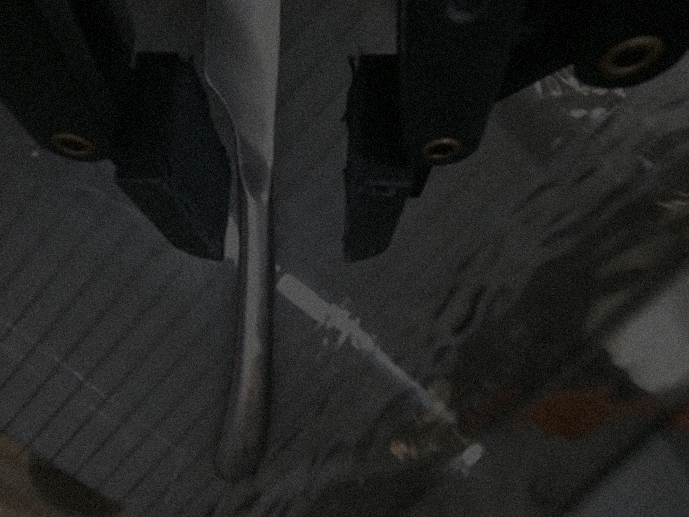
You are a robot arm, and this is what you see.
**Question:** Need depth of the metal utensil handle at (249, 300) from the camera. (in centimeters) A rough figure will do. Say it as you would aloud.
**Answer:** sixteen centimetres

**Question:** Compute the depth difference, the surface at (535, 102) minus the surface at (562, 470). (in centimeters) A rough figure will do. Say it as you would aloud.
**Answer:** five centimetres

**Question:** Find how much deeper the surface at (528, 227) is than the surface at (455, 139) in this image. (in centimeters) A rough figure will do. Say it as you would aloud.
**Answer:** ten centimetres

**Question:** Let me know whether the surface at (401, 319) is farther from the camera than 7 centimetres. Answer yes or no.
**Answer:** yes

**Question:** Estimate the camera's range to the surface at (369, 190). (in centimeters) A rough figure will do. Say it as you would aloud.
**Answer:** seven centimetres

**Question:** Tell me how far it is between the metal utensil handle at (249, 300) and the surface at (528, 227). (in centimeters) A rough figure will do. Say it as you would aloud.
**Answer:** ten centimetres

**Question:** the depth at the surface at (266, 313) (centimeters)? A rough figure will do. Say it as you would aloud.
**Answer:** sixteen centimetres

